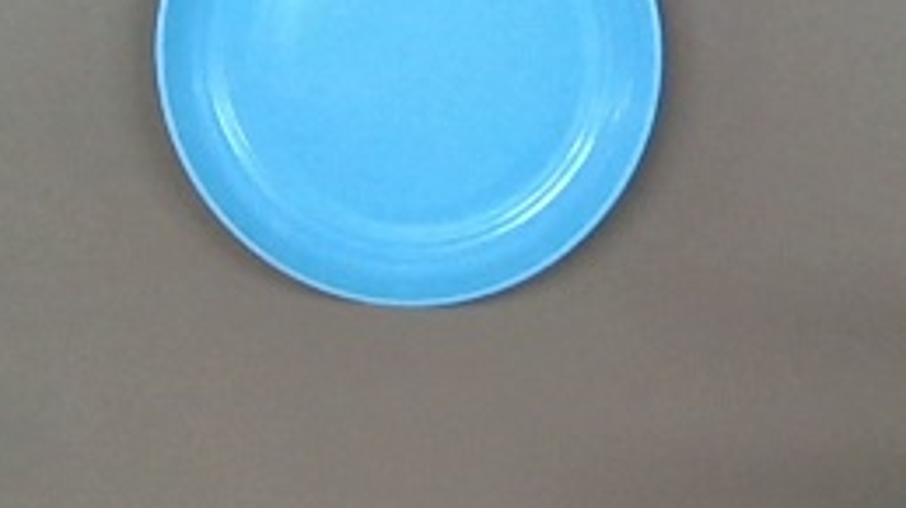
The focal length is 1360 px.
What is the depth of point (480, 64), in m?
0.55
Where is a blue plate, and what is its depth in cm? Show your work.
Location: (411, 47)
Edge pixels: (159, 52), (659, 52)
Size in the image = 659 - 159 = 500 px
Real size ≈ 19.8 cm
Distance from the camera = focal length × real size / size in the image = 1360 × 19.8 / 500 = 53.9 cm
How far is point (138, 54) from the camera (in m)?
0.55
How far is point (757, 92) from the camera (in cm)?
55.9
